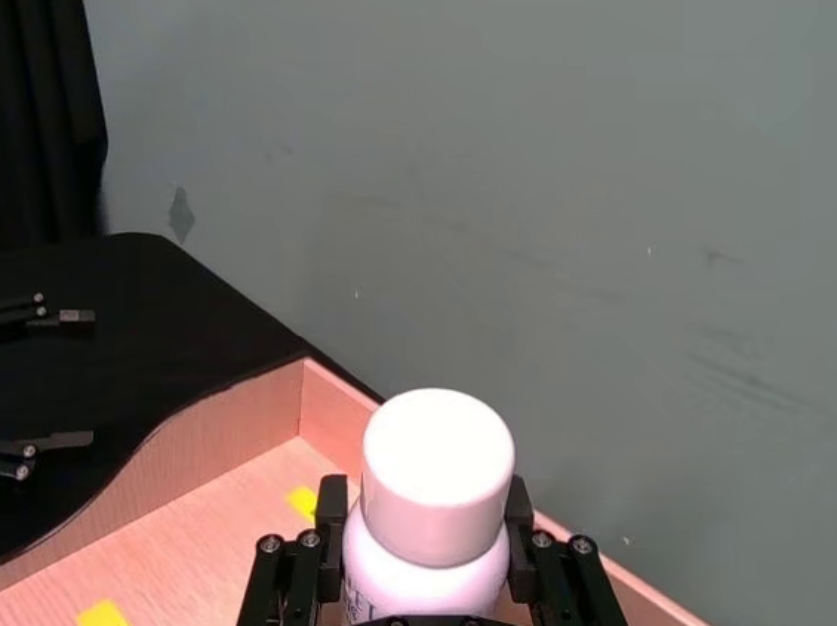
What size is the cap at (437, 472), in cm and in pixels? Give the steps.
Real size ≈ 3.9 cm
Edge pixels: (434, 566), (441, 390)
Size in pixels = √((441 - 434)² + (566 - 390)²) = 176 px
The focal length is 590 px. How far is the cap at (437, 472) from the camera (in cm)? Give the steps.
Depth = focal length · real size / size in pixels = 590 · 3.9 / 176 = 13.1 cm
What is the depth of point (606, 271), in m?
0.358
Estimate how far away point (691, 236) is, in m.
0.318
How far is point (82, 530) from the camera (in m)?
0.258
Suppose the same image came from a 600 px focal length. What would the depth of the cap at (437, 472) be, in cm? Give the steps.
Depth = focal length · real size / size in pixels = 600 · 3.9 / 176 = 13.3 cm
